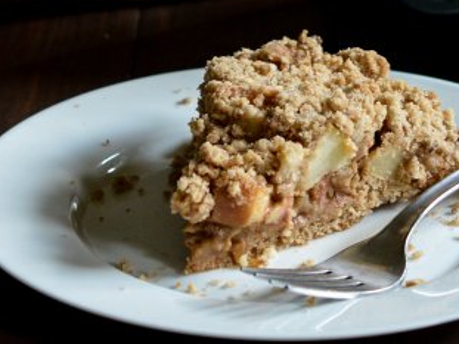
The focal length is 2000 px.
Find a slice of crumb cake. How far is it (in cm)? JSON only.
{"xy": [301, 148], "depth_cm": 53.9}
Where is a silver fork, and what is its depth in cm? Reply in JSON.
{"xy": [396, 236], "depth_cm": 53.8}
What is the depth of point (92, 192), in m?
0.566
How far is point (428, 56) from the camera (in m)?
0.632
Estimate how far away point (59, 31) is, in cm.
69.1
